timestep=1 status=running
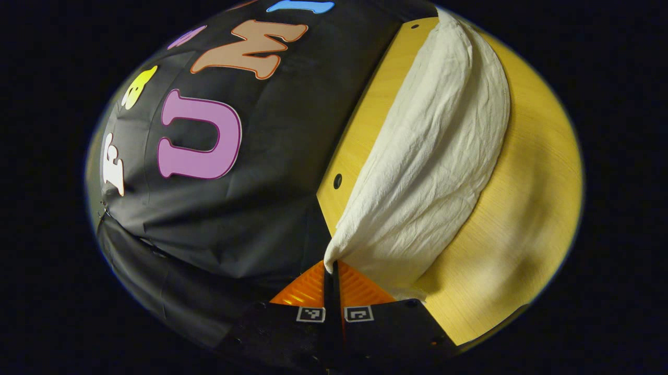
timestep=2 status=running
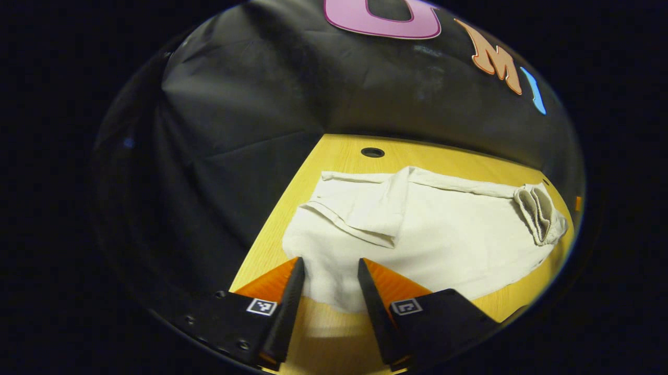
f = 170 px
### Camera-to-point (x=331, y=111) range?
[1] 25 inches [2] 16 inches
[2]

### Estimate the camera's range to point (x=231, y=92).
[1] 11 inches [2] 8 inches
[1]

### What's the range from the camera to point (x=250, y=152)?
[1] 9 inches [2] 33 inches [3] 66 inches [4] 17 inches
[4]

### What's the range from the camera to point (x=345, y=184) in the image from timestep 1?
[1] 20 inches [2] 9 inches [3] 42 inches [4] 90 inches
[1]

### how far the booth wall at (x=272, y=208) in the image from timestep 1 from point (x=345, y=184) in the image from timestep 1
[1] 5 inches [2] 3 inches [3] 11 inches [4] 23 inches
[3]

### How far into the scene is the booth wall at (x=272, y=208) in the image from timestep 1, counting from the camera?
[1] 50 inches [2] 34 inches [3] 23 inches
[3]

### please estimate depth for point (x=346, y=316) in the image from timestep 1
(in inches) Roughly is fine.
2 inches

